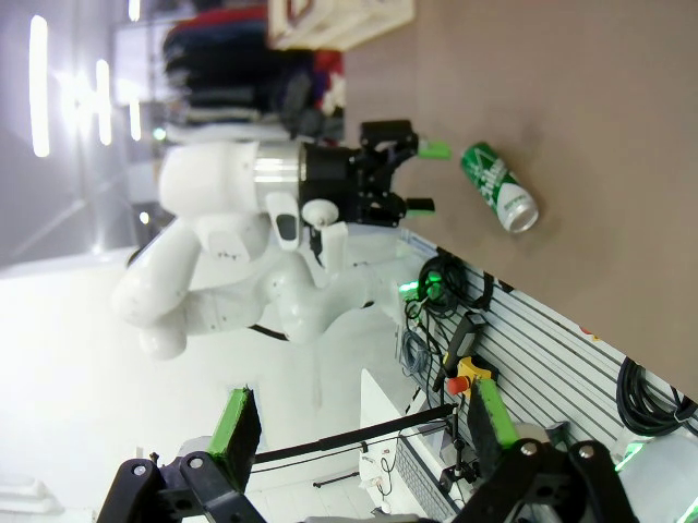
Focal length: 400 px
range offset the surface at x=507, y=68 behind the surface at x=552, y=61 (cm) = 6.9
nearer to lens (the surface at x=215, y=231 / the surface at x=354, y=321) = surface at x=215, y=231
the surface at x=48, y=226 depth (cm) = 143.6
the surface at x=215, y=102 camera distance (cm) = 150.7
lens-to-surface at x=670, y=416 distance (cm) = 37.7
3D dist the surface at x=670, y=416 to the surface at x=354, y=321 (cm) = 138.6
